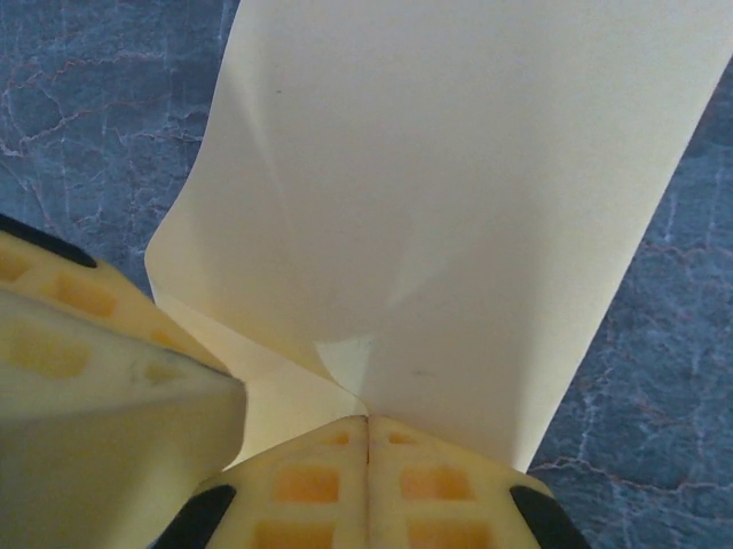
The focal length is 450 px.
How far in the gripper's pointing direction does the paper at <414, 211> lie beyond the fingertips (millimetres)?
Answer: 19 millimetres.
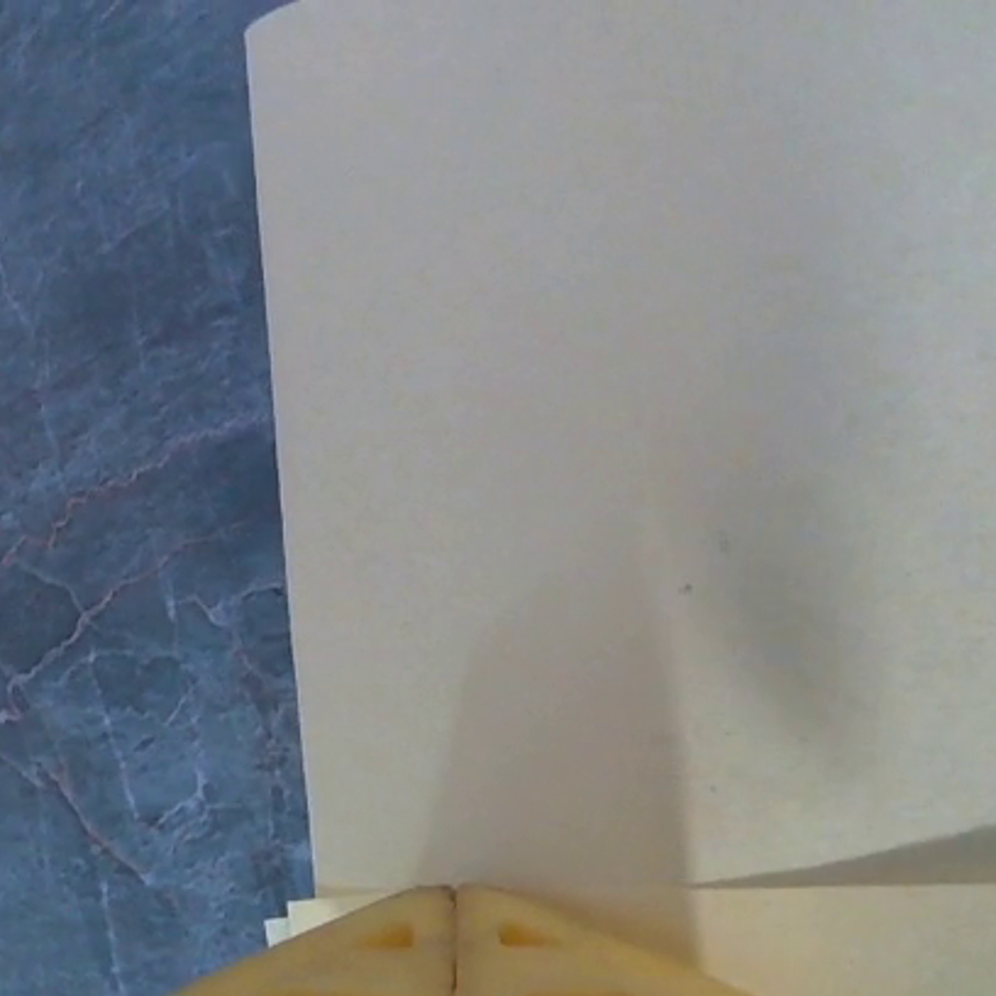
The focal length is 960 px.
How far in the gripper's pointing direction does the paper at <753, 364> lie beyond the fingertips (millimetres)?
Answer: 14 millimetres.
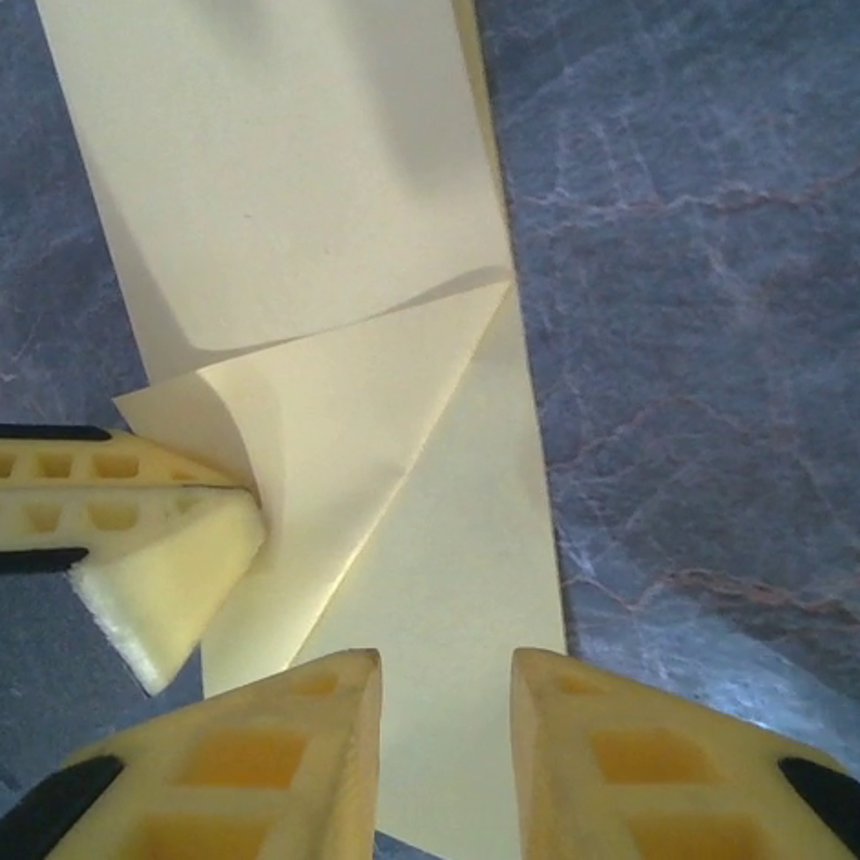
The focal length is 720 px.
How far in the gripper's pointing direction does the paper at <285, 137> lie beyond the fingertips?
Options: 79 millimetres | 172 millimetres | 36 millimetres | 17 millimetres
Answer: 79 millimetres
